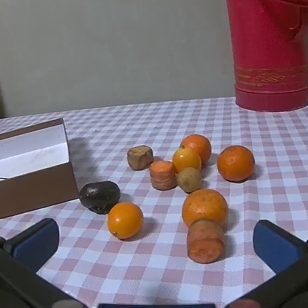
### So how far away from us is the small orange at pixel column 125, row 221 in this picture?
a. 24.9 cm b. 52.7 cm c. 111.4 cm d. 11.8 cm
a. 24.9 cm

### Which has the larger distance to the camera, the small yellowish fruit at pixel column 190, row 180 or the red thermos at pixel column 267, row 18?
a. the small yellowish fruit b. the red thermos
b. the red thermos

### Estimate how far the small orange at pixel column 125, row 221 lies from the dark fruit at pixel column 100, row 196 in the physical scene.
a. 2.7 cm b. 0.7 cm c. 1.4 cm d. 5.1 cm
d. 5.1 cm

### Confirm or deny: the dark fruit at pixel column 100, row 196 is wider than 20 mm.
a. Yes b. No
a. Yes

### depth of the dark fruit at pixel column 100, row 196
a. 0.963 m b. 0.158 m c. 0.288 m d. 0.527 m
c. 0.288 m

